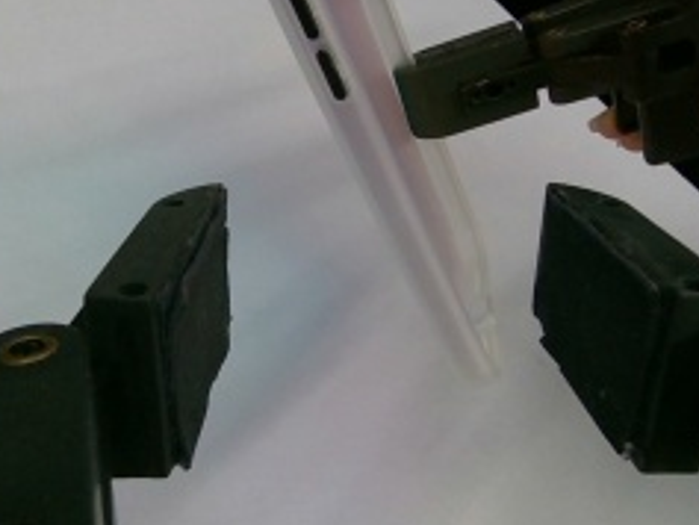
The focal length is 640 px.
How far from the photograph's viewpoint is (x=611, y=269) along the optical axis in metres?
0.088

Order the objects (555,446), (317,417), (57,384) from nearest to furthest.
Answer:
(57,384)
(317,417)
(555,446)

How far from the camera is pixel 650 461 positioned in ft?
0.277

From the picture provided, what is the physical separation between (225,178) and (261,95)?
0.212 ft

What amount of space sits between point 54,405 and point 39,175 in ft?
0.684

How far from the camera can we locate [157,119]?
28.8 cm

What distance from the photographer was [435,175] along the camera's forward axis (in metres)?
0.193

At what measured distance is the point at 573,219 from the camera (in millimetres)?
97

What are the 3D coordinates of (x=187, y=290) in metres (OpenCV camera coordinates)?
(-0.021, 0.004, 0.082)

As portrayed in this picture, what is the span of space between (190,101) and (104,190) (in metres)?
0.073

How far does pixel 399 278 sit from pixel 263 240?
0.068m

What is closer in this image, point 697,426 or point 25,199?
point 697,426

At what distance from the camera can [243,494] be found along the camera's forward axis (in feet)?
0.706

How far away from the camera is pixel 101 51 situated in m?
0.295

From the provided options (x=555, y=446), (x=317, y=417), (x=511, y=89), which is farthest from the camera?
(x=555, y=446)

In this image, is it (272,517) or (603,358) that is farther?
(272,517)

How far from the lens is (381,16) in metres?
0.185

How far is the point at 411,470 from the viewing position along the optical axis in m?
0.249

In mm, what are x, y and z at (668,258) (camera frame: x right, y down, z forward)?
(42, -1, 85)

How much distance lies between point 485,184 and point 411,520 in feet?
0.680

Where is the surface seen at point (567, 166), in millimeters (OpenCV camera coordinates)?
(149, -66, 436)

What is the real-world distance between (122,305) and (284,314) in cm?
18.9

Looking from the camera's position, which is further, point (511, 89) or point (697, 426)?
point (511, 89)
